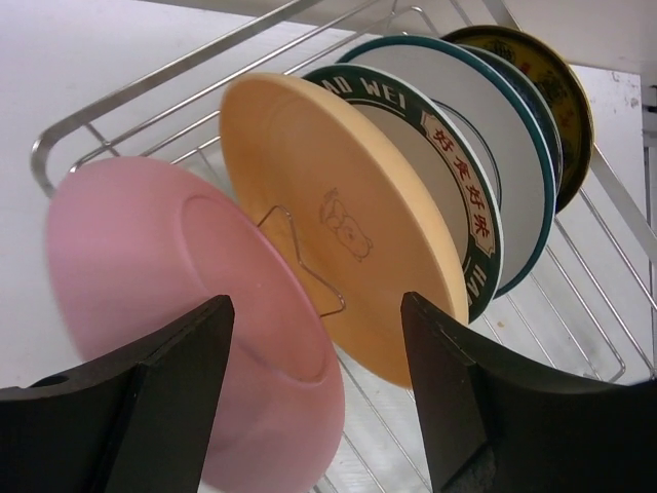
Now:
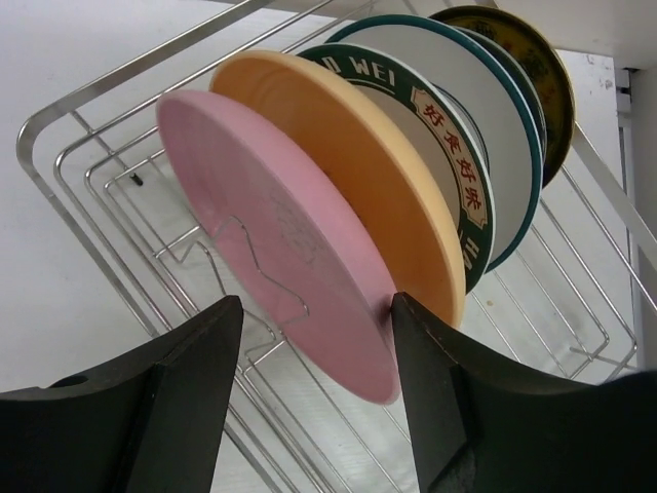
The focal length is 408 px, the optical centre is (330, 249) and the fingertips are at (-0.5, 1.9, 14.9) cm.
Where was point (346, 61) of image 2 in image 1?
[357, 81]
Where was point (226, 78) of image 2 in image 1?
[235, 97]
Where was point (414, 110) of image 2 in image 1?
[424, 134]
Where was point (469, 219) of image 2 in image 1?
[478, 246]
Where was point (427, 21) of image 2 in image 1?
[438, 42]
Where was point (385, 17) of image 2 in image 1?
[396, 38]
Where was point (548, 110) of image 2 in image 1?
[566, 133]
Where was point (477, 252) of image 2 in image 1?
[485, 279]
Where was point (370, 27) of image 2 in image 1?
[381, 47]
